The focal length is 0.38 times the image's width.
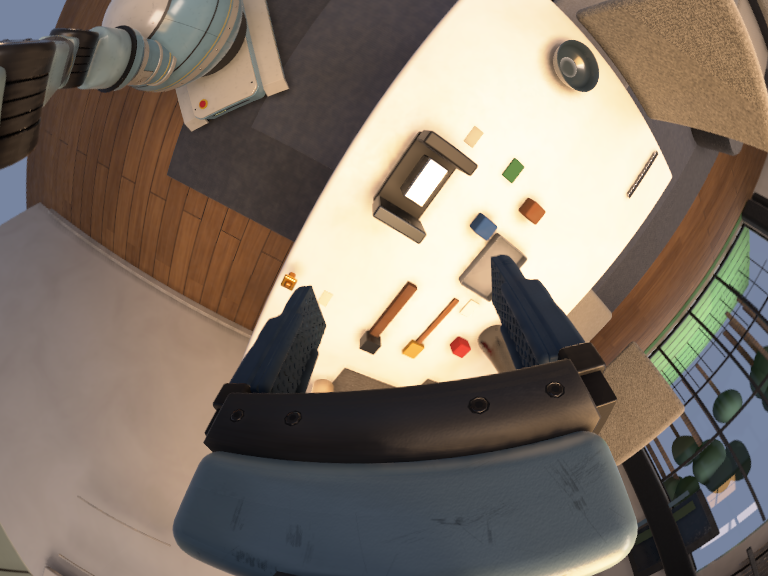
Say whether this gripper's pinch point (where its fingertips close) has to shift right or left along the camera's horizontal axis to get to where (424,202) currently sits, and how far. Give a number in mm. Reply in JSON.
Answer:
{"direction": "right", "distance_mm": 74}

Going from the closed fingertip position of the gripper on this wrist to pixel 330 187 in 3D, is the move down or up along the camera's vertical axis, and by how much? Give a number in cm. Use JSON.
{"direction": "up", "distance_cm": 25.0}

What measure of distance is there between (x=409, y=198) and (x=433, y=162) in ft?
0.30

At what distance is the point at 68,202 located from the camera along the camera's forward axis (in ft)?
3.87

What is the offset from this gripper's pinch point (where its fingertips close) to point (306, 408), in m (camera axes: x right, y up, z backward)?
(-0.029, -0.027, 0.088)

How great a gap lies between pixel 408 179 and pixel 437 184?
0.07 metres

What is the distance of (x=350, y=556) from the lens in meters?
0.03

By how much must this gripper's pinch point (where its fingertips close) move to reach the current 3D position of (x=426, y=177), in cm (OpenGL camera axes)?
(7.6, 22.7, -40.2)

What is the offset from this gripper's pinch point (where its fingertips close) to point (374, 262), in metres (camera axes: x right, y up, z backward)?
(-0.036, 0.073, -0.640)

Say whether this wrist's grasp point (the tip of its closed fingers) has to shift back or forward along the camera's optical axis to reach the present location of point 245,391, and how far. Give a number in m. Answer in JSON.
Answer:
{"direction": "back", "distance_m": 0.066}

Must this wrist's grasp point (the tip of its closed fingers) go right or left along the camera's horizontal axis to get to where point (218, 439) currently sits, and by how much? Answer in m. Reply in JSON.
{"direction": "left", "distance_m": 0.052}

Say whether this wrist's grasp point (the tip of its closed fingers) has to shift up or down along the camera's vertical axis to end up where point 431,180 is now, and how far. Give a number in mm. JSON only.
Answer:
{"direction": "up", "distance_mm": 222}

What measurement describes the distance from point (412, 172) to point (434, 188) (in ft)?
0.24

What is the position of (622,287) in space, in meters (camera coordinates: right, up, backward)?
(1.924, 0.004, -1.789)

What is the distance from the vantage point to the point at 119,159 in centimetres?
113.0

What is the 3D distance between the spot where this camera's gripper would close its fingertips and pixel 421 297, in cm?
71.7

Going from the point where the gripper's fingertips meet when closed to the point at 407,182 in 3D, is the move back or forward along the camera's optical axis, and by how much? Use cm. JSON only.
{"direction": "forward", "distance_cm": 44.7}

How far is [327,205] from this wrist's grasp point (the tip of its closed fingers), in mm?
606

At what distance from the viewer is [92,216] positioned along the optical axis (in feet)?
4.20

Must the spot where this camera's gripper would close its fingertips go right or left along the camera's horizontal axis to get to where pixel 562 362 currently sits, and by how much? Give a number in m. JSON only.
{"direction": "right", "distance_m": 0.033}
